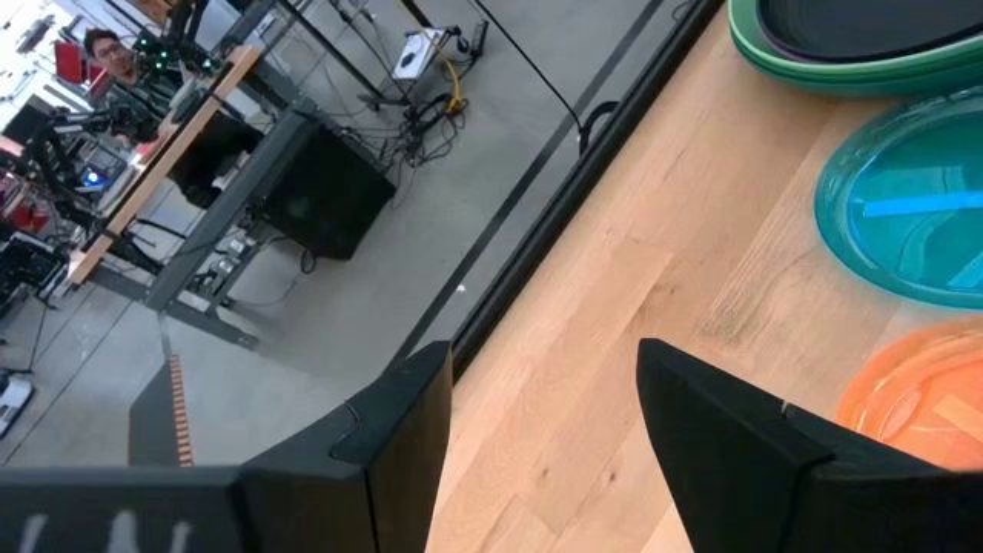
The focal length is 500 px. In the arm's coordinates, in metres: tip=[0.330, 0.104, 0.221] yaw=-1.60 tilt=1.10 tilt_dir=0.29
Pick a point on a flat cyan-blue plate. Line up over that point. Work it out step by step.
Flat cyan-blue plate: pixel (906, 200)
Spot straight below the gripper: (746, 545)
Error right in the picture ≈ 0.148 m
Error up in the picture ≈ 0.176 m
Picture right, in the arm's axes = (cos(yaw), sin(yaw)) = (cos(-1.60), sin(-1.60)) = (-0.029, -1.000)
Picture up, in the arm's axes = (-sin(yaw), cos(yaw)) = (1.000, -0.029)
Move = error right * picture right + error up * picture up = 0.148 * (-0.029, -1.000) + 0.176 * (1.000, -0.029) = (0.172, -0.153) m
Target = tip + move = (0.330, 0.104) + (0.172, -0.153) = (0.502, -0.049) m
Length of the move = sqrt(0.172^2 + (-0.153)^2) = 0.230 m
Lined up before moving (within 0.02 m)? 0.230 >= 0.02, so no
